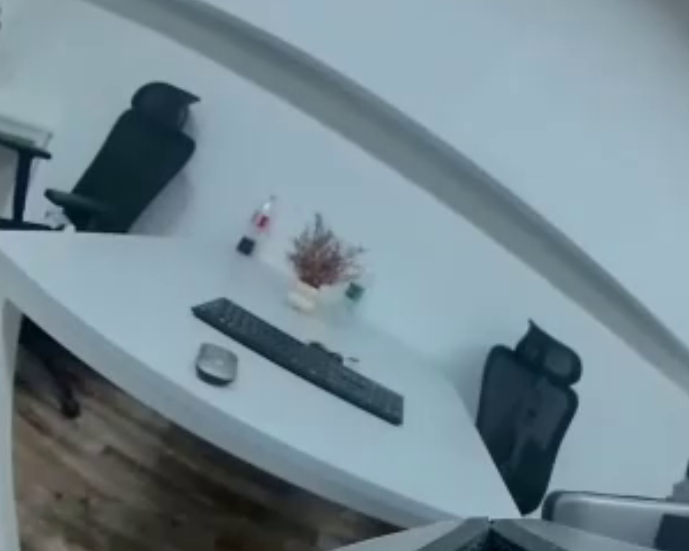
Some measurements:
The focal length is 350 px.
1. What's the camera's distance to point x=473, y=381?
1361 millimetres
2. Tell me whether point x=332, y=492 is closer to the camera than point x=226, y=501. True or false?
true
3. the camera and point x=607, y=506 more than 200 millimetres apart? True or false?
false
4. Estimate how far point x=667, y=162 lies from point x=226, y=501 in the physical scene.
2236 millimetres
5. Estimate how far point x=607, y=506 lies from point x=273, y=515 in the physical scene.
1347 millimetres
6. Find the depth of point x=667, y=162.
1089 millimetres
